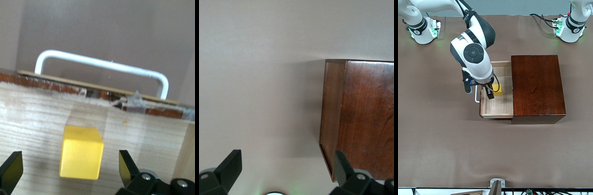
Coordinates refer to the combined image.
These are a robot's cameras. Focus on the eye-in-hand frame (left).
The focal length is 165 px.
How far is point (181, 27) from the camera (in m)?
0.322
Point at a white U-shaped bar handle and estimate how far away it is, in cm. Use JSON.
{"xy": [102, 63], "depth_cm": 19.6}
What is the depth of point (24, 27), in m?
0.311
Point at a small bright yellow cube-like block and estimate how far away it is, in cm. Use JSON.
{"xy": [81, 157], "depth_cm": 18.1}
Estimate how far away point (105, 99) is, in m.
0.180
